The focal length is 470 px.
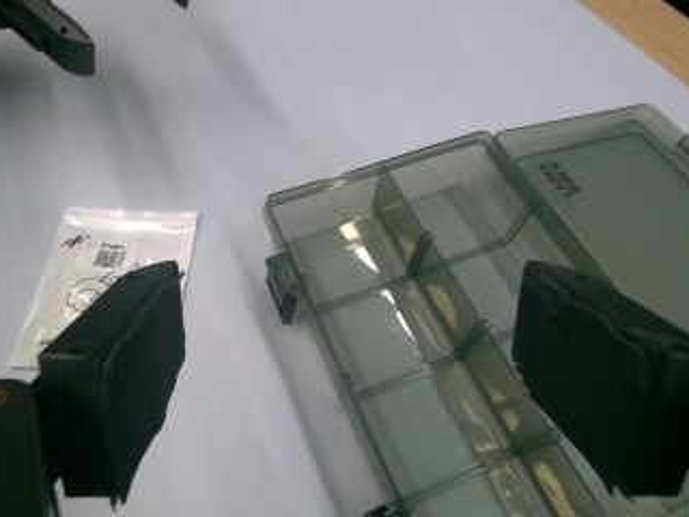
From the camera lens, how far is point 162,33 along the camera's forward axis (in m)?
0.348

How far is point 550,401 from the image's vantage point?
85 millimetres

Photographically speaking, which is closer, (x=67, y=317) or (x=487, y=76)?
(x=67, y=317)

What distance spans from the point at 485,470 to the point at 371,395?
58 mm

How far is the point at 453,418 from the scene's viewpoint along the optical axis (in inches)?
8.69

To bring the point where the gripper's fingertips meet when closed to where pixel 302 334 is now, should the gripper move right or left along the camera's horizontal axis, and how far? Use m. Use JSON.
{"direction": "left", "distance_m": 0.021}

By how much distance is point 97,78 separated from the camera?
318 millimetres

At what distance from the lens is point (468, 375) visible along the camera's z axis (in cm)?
23.1

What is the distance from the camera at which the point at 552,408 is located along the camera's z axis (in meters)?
0.084

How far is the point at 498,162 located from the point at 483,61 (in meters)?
0.136

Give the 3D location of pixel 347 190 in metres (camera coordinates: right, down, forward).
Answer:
(0.001, -0.036, 0.248)

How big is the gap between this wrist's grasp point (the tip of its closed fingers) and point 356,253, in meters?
0.151

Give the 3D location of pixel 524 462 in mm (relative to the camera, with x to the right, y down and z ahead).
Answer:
(79, 90, 212)

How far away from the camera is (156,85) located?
0.319m

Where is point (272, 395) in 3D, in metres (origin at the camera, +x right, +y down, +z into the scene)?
(-0.035, 0.065, 0.220)

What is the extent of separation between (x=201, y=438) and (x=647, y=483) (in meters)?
0.182

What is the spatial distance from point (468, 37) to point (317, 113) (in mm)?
144

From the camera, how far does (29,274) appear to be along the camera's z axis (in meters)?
0.240

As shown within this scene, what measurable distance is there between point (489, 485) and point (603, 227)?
0.536 feet

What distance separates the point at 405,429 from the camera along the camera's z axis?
8.54 inches

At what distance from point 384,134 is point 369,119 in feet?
0.054

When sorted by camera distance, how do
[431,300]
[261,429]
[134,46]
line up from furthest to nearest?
[134,46], [431,300], [261,429]

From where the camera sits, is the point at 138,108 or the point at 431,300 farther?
the point at 138,108

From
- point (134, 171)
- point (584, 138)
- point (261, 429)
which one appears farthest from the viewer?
point (584, 138)

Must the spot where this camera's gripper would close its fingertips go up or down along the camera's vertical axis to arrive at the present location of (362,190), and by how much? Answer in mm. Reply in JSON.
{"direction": "up", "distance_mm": 43}

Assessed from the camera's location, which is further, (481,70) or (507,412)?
(481,70)

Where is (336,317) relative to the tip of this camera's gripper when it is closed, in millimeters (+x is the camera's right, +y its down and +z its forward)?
(-4, 24, 129)
